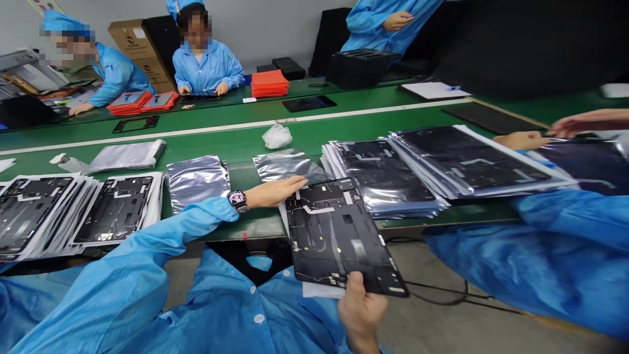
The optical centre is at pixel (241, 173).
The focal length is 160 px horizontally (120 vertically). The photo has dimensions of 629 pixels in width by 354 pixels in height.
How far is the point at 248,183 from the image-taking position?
1.747 feet

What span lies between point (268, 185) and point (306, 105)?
0.806 meters

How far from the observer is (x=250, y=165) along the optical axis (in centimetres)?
58.4

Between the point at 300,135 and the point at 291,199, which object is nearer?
the point at 291,199

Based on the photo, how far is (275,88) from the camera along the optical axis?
0.908 m

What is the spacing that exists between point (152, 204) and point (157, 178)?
126 millimetres

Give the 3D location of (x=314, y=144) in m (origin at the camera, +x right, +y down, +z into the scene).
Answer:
(0.363, -0.190, 0.774)

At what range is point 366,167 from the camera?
0.444m

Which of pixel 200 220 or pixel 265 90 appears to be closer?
pixel 200 220

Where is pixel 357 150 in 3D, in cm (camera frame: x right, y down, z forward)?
(35.7, -9.1, 47.7)

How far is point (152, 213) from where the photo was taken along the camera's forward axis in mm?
474

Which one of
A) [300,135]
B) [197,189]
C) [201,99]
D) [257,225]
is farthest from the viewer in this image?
[201,99]

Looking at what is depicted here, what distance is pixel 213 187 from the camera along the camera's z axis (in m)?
0.509

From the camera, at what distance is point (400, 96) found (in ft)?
2.920

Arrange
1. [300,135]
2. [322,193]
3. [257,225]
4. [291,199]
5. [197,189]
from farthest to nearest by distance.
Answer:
[300,135], [197,189], [257,225], [291,199], [322,193]

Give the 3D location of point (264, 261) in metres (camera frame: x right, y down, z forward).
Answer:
(0.093, 0.461, 0.617)

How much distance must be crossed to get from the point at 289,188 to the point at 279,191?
0.090 ft

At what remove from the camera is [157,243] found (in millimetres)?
303

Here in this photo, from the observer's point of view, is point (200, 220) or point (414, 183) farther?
point (414, 183)

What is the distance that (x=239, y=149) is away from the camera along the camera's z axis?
0.657 meters

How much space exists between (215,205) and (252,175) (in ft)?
0.796

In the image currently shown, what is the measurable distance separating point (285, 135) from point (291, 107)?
41.7cm

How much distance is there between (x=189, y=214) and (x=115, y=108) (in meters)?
1.132
